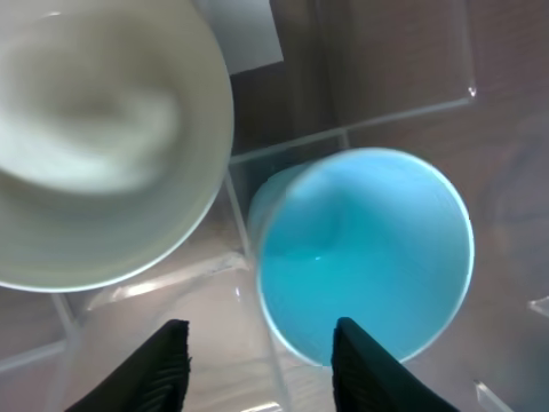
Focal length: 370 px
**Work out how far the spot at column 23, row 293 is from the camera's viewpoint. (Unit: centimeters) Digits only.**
18.8

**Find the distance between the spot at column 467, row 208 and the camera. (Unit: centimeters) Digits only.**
24.1

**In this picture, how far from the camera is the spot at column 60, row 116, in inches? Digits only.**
6.3

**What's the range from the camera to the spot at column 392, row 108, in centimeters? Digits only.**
21.4

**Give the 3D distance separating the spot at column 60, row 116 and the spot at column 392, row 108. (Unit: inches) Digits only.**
6.8

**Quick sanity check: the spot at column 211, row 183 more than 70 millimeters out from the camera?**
Yes.

